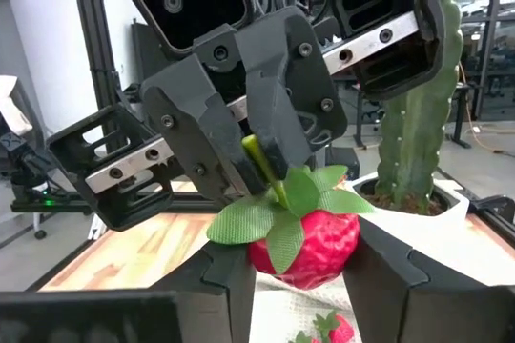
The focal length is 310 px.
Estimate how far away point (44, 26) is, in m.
3.484
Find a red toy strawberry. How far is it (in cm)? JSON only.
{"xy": [296, 223], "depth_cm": 8.1}
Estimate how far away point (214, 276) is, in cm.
6.3
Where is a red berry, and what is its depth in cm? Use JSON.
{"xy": [331, 230], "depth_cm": 8.1}
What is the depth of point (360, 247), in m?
0.081
